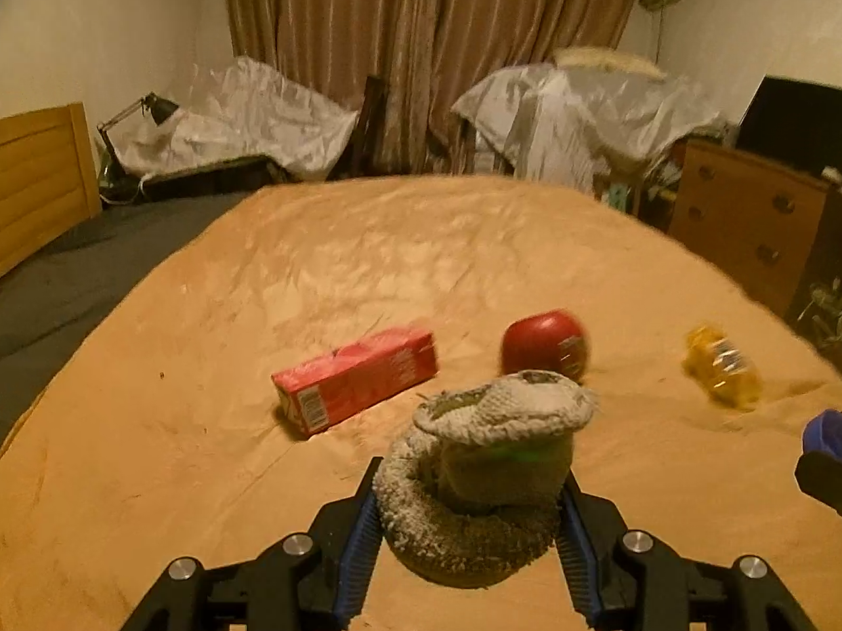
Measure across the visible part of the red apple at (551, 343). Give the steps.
Physical size ≈ 7.0 cm
Edges: (502, 338), (589, 348)
Apparent size = √((589 - 502)² + (348 - 338)²) = 88 px
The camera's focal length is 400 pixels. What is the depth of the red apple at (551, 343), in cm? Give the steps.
Distance = focal length · physical size / apparent size = 400 · 7.0 / 88 = 31.8 cm
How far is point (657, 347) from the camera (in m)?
0.411
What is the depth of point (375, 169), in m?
2.014
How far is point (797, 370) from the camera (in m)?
0.395
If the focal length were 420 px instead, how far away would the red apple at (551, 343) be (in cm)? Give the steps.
Distance = focal length · physical size / apparent size = 420 · 7.0 / 88 = 33.4 cm
